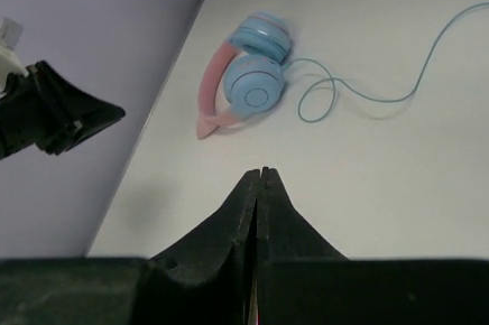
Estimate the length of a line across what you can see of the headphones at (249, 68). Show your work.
Real span ≈ 18.0 cm
Endpoints: (221, 125), (276, 17)
Apparent span = √((276 − 221)² + (125 − 17)²) = 121 px
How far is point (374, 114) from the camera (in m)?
0.52
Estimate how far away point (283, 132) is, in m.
0.60
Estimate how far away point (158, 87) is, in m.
0.94
